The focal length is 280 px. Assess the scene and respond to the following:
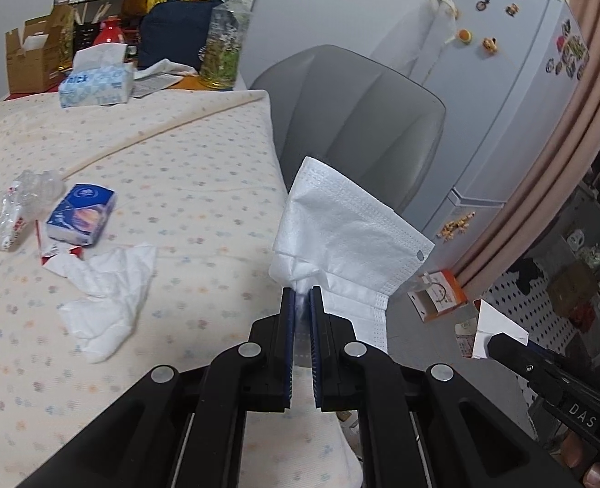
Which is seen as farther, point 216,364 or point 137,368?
point 137,368

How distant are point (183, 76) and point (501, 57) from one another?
0.972 m

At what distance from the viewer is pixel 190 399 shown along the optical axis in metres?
0.066

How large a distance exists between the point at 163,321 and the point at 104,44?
0.474m

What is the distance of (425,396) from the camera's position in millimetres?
65

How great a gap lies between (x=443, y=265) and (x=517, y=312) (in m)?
0.887

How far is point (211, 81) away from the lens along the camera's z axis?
52.3 cm

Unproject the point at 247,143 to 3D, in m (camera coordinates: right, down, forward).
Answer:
(-0.079, -0.150, 0.401)

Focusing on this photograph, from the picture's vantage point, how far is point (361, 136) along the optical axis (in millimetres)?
553

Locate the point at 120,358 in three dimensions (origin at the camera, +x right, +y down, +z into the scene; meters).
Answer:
(-0.131, 0.086, 0.163)

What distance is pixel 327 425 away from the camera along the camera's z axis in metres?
0.180

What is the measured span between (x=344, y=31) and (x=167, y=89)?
757 millimetres

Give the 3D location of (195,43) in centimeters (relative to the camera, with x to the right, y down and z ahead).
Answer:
(-24.3, -45.6, 49.2)

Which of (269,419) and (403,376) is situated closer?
(403,376)

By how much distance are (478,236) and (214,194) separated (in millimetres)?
1336

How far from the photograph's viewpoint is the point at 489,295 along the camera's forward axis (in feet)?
4.937

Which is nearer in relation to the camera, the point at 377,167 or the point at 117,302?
the point at 117,302

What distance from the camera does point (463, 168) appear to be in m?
0.847

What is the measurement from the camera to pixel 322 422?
180 millimetres

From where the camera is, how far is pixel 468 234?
3.686 ft

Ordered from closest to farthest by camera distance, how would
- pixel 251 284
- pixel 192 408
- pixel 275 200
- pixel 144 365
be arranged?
1. pixel 192 408
2. pixel 144 365
3. pixel 251 284
4. pixel 275 200

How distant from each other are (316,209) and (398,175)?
392 millimetres

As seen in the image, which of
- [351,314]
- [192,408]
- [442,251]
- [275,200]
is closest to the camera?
[192,408]
